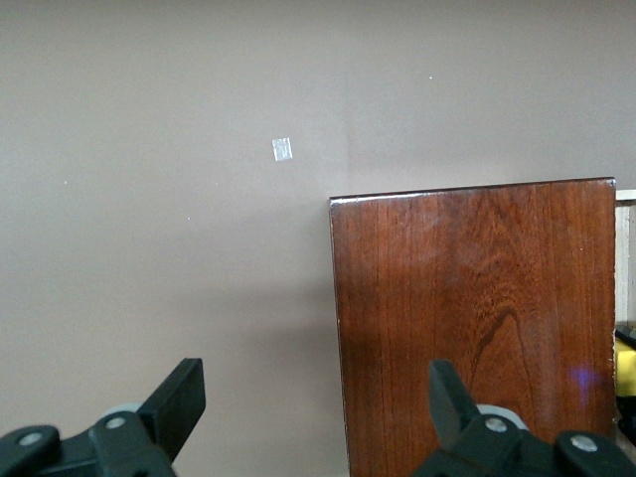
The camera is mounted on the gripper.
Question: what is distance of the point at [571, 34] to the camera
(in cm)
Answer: 52.8

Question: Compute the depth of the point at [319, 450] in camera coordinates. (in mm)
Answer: 590

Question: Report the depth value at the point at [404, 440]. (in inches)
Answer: 14.3

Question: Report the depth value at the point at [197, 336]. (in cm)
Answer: 57.5

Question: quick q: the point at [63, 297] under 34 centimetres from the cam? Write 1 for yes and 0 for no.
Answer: 0

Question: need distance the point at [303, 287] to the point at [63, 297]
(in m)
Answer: 0.361

